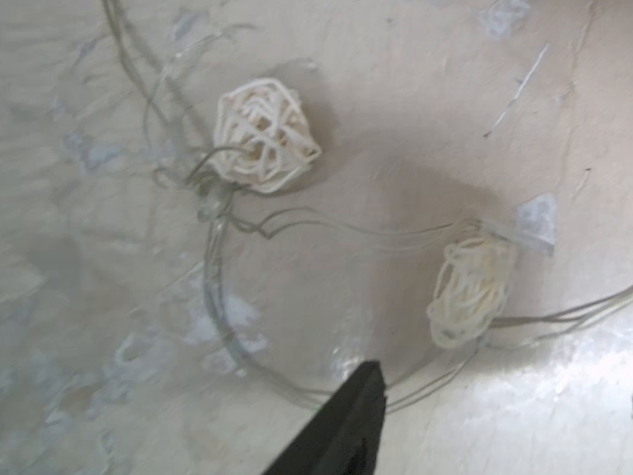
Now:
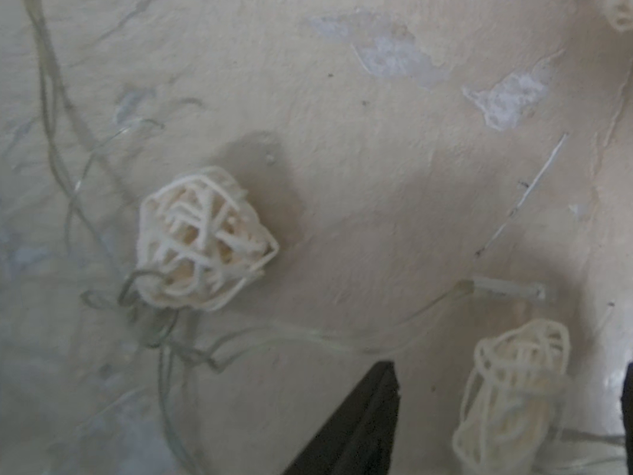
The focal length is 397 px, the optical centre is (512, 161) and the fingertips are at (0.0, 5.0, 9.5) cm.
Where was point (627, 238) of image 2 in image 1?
[597, 119]
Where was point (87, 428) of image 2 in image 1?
[166, 295]
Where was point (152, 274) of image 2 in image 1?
[232, 149]
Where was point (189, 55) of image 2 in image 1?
out of view
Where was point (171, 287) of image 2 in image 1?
[240, 166]
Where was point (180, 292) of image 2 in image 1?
[246, 171]
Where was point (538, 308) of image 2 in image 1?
[535, 173]
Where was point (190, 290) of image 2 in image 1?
[254, 170]
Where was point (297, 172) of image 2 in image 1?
[336, 76]
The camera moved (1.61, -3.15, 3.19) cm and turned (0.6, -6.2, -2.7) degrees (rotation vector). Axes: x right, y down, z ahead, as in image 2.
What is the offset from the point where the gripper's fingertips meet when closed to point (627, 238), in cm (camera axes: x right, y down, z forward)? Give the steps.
Match in image 1: (597, 119)
Lens distortion: small
Corrected for the turn = (597, 119) rotated by (-0.6, 6.2, 2.7) degrees = (645, 127)
Parallax in y = 127 − 238 = -111 px
Pixels from centre = 127 − 161 = -34 px
Depth = (focal length × move down − pixels from centre × move ahead) / parallax = (397 × (-3.15) − (-34) × 3.19) / (-111) = (-1250.55 − (-108.46)) / (-111) = -1142.09 / (-111) = 10.3 cm
Right of the camera = (x − centre x) × depth / focal length = (627 − 512) × 10.3 / 397 = 3.0 cm
Down from the camera = (y − centre y) × depth / focal length = (238 − 161) × 10.3 / 397 = 2.0 cm
Offset = (right, down, depth) − fingertips = (3.0, 2.0, 10.3) − (0.0, 5.0, 9.5) = (3.0, -3.0, 0.8) cm
Between the fingers? no
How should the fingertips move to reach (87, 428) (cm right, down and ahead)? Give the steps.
Match in image 1: (166, 295)
Lens distortion: small
Corrected for the turn = (166, 295) rotated by (-0.6, 6.2, 2.7) degrees = (229, 274)
Parallax in y = 274 − 428 = -154 px
Pixels from centre = 274 − 161 = 113 px
Depth = (focal length × move down − pixels from centre × move ahead) / parallax = (397 × (-3.15) − 113 × 3.19) / (-154) = (-1250.55 − 360.47) / (-154) = -1611.02 / (-154) = 10.5 cm
Right of the camera ≈ -11.3 cm
Down from the camera ≈ 6.7 cm
Offset = (right, down, depth) − fingertips = (-11.3, 6.7, 10.5) − (0.0, 5.0, 9.5) = (-11.3, 1.7, 1.0) cm
Between the fingers? no
